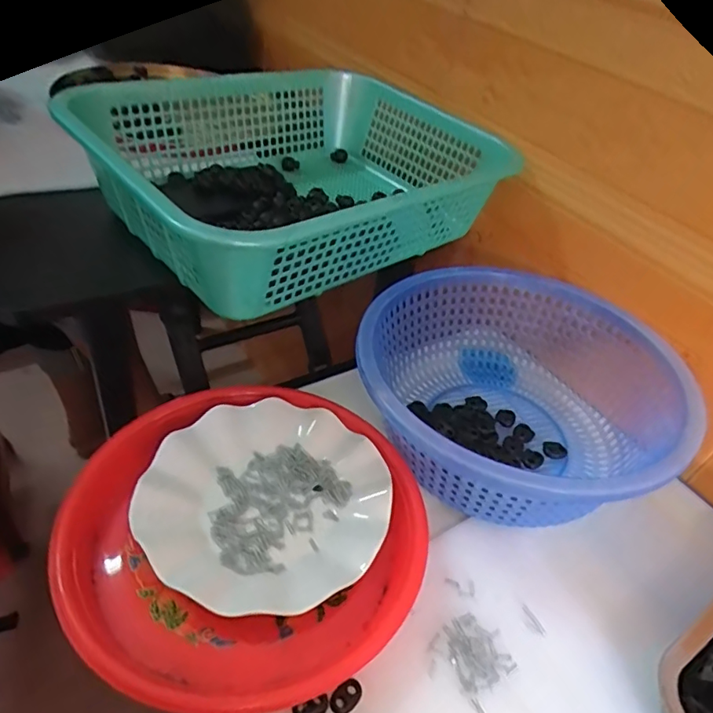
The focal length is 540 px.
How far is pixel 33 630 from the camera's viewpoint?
3.156 ft

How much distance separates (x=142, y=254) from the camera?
0.691m

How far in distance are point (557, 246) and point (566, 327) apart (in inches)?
3.67

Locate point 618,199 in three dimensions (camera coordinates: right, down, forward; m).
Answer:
(0.248, -0.149, 0.509)

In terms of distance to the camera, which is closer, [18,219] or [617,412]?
[617,412]

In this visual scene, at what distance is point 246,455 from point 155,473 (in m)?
0.074

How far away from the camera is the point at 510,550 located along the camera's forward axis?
42.6 cm

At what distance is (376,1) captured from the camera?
0.675 meters

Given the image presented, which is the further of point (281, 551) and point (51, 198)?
point (51, 198)

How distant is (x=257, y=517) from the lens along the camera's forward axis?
41.2cm

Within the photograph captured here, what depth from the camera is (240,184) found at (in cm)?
56.6

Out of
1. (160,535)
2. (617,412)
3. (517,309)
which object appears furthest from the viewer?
(517,309)

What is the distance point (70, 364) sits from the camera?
105.6 cm

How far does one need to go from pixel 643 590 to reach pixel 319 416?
294 millimetres

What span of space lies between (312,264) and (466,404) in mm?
221

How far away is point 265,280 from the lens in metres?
0.407

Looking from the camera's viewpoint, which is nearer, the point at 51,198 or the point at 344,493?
the point at 344,493

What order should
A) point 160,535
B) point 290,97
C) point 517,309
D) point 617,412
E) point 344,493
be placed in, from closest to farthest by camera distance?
point 160,535, point 344,493, point 617,412, point 517,309, point 290,97

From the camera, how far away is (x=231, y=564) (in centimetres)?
37.5

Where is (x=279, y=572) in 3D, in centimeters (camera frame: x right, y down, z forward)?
(-5.5, 15.3, 38.1)

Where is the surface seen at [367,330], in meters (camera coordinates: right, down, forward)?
(0.010, -0.022, 0.462)

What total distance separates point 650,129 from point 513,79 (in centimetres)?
17.0

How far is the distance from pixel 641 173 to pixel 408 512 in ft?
1.183
